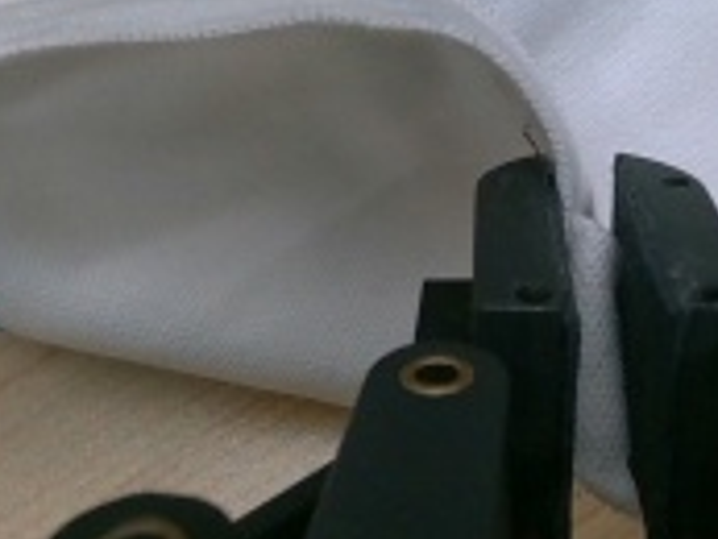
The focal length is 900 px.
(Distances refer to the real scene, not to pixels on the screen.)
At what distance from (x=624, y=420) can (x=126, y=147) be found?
5.9 cm

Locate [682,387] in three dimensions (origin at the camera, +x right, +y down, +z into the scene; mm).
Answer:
(27, 10, 73)

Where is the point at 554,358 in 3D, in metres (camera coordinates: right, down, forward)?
(0.017, 0.008, 0.076)

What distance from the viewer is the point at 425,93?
0.099 m

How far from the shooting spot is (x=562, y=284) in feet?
0.256

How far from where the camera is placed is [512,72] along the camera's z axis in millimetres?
90

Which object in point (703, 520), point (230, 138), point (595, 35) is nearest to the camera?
point (703, 520)

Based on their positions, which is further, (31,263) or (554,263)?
(31,263)

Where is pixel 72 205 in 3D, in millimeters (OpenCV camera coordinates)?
(-31, -7, 104)

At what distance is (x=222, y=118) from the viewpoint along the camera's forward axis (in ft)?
0.323

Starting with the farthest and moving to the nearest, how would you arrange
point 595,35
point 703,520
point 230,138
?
point 595,35, point 230,138, point 703,520

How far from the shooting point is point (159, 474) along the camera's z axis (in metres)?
0.148

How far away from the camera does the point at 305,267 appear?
4.48 inches

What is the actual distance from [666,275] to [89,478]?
0.343ft

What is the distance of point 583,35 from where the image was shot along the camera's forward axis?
0.136 metres

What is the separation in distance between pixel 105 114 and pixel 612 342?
57mm

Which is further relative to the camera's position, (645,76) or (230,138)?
(645,76)

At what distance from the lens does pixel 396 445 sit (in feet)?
0.208

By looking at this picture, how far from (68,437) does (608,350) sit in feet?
0.319

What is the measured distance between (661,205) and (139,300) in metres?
0.063

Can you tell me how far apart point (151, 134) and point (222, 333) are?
0.028 metres

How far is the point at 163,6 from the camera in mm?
85

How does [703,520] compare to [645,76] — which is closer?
[703,520]
